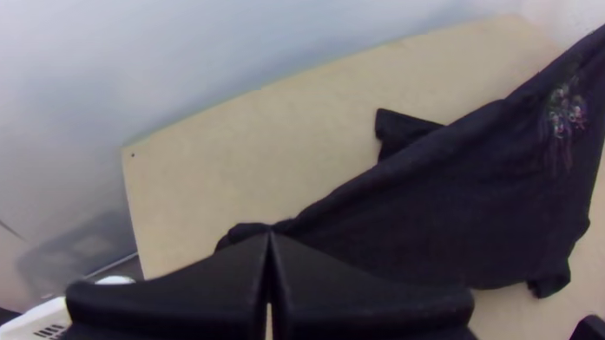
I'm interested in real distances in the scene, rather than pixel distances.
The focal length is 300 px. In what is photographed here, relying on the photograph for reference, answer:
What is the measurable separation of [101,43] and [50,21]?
92 millimetres

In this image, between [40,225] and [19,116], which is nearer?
[19,116]

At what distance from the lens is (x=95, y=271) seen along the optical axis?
2.379ft

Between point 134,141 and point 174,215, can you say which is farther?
point 134,141

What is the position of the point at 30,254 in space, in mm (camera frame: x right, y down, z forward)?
(-715, 237, 529)

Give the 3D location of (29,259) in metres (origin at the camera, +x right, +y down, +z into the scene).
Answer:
(-0.736, 0.258, 0.535)

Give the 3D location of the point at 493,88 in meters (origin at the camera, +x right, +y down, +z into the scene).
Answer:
(0.404, -0.165, 0.517)

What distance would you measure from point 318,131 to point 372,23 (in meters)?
0.308

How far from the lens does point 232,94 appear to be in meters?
0.541

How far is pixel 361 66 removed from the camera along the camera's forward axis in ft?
1.815

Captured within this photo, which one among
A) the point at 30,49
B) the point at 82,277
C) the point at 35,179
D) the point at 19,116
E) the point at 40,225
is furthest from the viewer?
the point at 82,277

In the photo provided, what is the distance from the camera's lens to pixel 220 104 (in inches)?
20.36

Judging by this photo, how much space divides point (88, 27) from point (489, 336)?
2.258ft

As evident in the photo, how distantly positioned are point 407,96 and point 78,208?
0.721 m

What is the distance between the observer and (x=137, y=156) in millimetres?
462

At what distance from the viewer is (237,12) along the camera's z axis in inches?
16.73

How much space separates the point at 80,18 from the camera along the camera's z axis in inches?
11.38

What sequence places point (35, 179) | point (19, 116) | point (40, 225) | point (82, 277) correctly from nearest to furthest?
1. point (19, 116)
2. point (35, 179)
3. point (40, 225)
4. point (82, 277)

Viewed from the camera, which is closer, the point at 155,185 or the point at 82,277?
the point at 155,185

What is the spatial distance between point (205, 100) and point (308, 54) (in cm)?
22.2

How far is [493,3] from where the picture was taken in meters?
0.741

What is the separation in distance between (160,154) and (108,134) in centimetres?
11.6

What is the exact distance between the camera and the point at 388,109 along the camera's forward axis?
0.489 m
